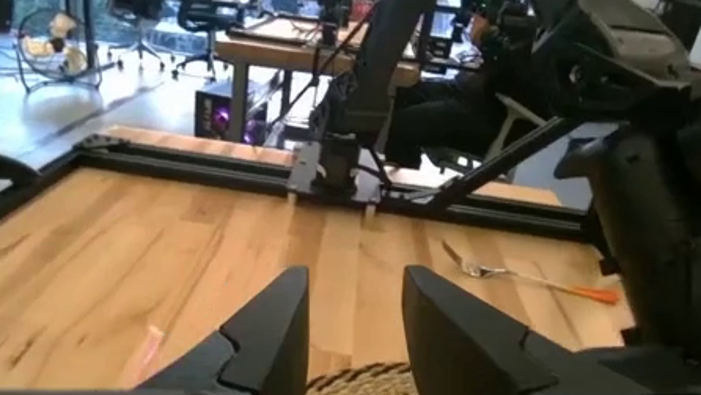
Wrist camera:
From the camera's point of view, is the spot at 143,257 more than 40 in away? No
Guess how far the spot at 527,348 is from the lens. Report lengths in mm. 71 mm
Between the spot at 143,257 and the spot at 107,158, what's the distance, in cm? 25.7 cm
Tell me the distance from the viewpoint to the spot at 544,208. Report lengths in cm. 77.4 cm
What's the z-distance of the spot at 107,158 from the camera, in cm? 71.7 cm
